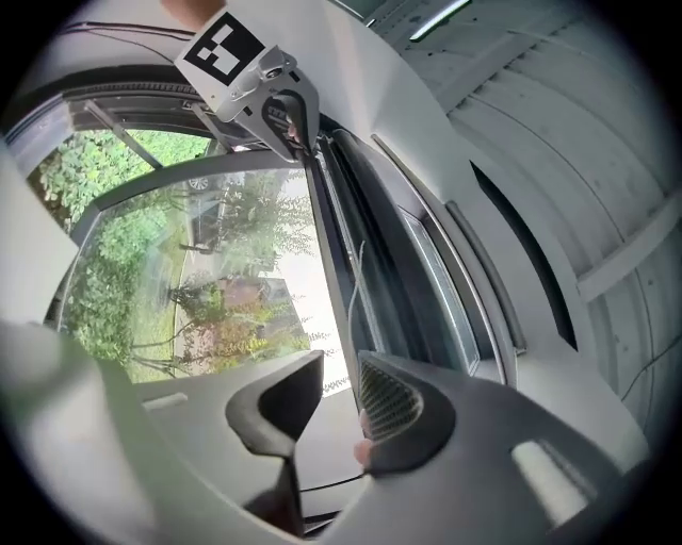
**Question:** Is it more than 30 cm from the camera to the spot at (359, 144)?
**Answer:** Yep

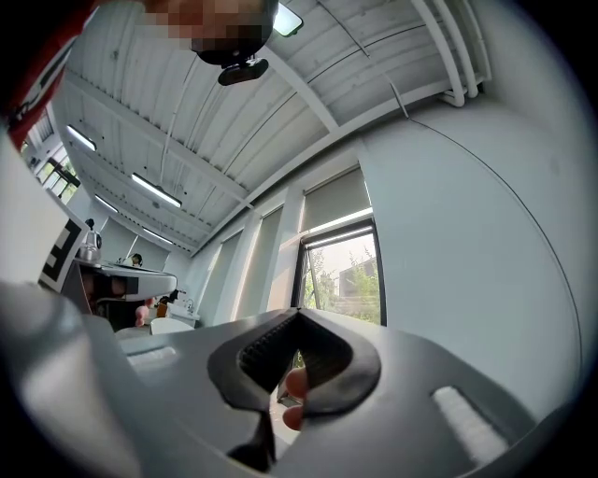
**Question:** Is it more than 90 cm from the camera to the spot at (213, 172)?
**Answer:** Yep

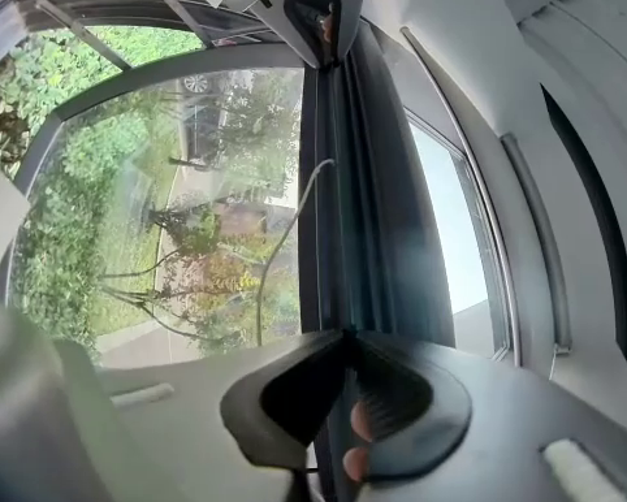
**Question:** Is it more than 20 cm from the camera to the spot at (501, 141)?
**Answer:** Yep

